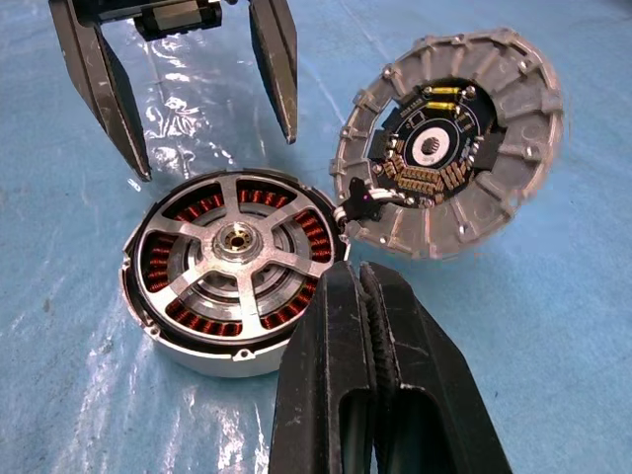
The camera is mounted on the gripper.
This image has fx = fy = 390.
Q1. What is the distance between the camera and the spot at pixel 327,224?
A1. Maybe 16.9 centimetres.

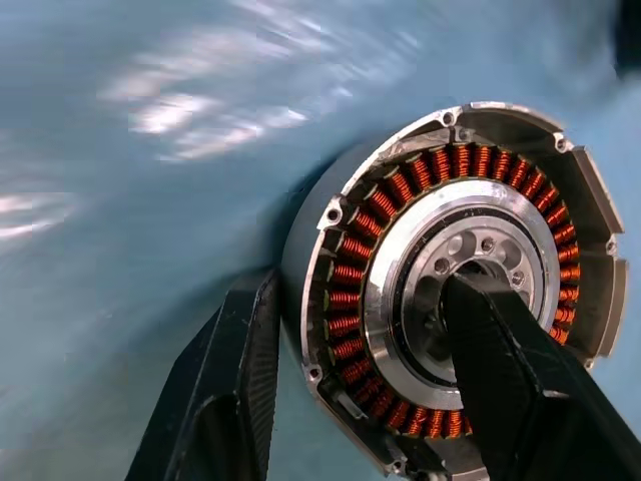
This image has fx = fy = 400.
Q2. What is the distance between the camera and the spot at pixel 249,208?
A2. Maybe 10.0 centimetres.

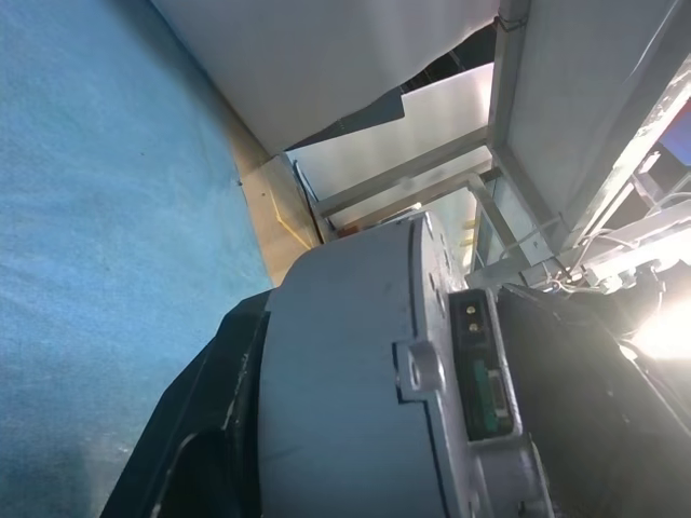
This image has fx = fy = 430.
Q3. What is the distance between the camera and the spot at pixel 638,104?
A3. Maybe 42.3 centimetres.

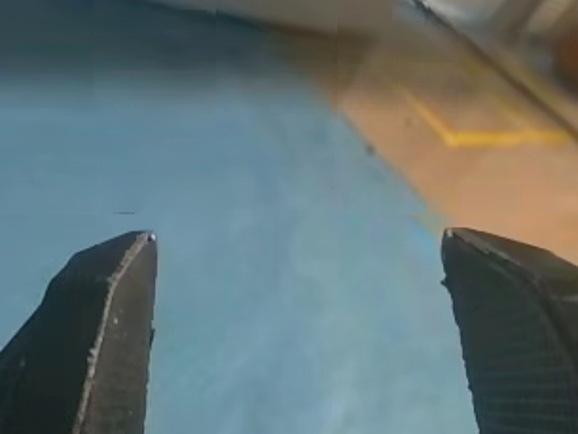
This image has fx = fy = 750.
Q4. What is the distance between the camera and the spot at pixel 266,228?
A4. Maybe 37.0 centimetres.

